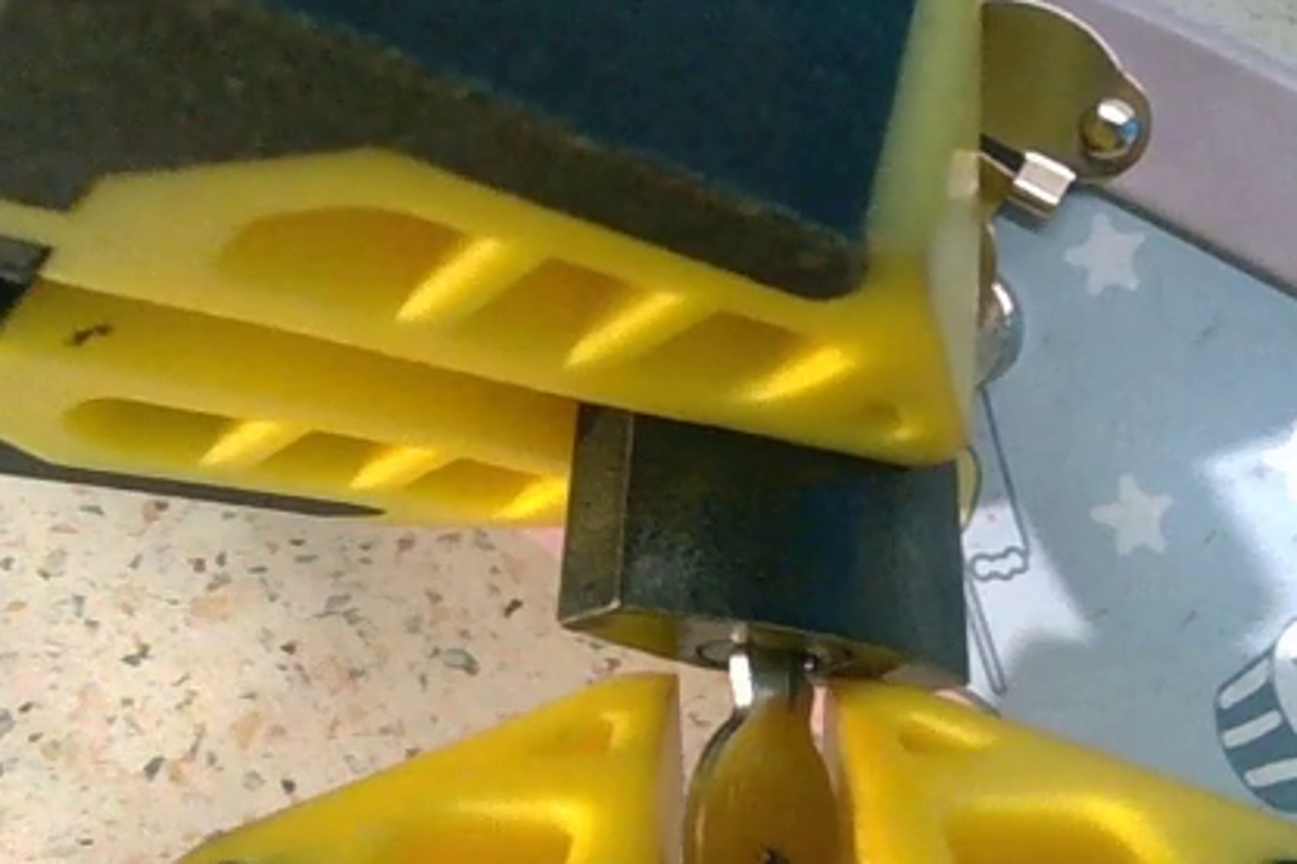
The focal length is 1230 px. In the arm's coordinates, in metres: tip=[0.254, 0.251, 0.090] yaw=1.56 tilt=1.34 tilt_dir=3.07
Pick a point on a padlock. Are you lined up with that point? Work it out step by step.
Padlock: pixel (762, 538)
Where the gripper would land if it went straight down: (752, 737)
Offset right in the image ≈ -0.004 m
Offset up in the image ≈ 0.002 m
Image right, in the arm's axes = (cos(yaw), sin(yaw)) = (cos(1.56), sin(1.56)) = (0.011, 1.000)
Image up, in the arm's axes = (-sin(yaw), cos(yaw)) = (-1.000, 0.011)
Move = offset right · image right + offset up · image up = -0.004 · (0.011, 1.000) + 0.002 · (-1.000, 0.011) = (-0.002, -0.004) m
New position = tip + move = (0.254, 0.251) + (-0.002, -0.004) = (0.252, 0.247) m
Length of the move = √((-0.002)² + (-0.004)²) = 0.004 m
Lined up (within 0.02 m)? 0.004 < 0.02, so yes
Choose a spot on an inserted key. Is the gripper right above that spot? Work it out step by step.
Inserted key: pixel (756, 859)
Where the gripper would land if it went straight down: (752, 737)
Offset right in the image ≈ -0.001 m
Offset up in the image ≈ -0.013 m
Image right, in the arm's axes = (cos(yaw), sin(yaw)) = (cos(1.56), sin(1.56)) = (0.011, 1.000)
Image up, in the arm's axes = (-sin(yaw), cos(yaw)) = (-1.000, 0.011)
Move = offset right · image right + offset up · image up = -0.001 · (0.011, 1.000) + (-0.013) · (-1.000, 0.011) = (0.013, -0.001) m
New position = tip + move = (0.254, 0.251) + (0.013, -0.001) = (0.267, 0.250) m
Length of the move = √(0.013² + (-0.001)²) = 0.013 m
Lined up (within 0.02 m)? 0.013 < 0.02, so yes
